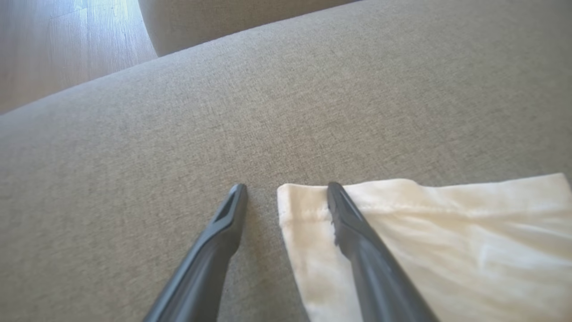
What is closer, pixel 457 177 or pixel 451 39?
pixel 457 177

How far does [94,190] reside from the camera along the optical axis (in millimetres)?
104

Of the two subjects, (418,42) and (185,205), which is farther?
(418,42)

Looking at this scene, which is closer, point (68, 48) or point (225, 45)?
point (225, 45)

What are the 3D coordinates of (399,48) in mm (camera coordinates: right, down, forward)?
(72, -78, 136)

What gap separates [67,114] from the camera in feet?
0.410

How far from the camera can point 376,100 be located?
122mm

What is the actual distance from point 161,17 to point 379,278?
346 mm

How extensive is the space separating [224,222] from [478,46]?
0.188 meters

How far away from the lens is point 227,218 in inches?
3.21

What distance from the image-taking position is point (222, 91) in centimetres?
12.5

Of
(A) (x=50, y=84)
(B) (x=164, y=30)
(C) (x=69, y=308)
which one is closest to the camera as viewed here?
(C) (x=69, y=308)

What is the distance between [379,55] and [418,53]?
0.081ft

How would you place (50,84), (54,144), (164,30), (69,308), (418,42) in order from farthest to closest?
(50,84) → (164,30) → (418,42) → (54,144) → (69,308)

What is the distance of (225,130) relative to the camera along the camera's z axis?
11.4cm

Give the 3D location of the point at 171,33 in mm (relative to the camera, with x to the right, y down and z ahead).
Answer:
(-144, -173, 269)

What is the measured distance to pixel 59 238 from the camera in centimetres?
9.7

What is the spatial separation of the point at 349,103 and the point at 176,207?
0.104 m

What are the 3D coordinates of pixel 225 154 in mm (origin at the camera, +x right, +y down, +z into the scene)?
(-30, -8, 109)

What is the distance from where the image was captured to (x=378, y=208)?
99 millimetres

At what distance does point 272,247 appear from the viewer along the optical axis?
0.311ft

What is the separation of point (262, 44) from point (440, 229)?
144 mm

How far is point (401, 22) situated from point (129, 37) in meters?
0.786
